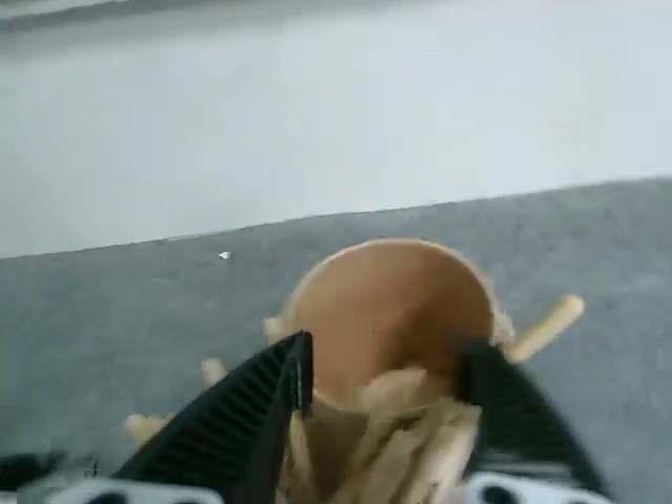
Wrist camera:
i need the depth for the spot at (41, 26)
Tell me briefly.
Somewhere near 15.1 inches.
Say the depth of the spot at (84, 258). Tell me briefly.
Depth: 20.9 inches.
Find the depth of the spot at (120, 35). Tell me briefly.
Depth: 15.4 inches.
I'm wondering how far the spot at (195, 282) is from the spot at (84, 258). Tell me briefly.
Looks like 6.2 inches.
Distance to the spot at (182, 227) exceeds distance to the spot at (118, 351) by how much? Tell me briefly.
Something like 4.0 inches.
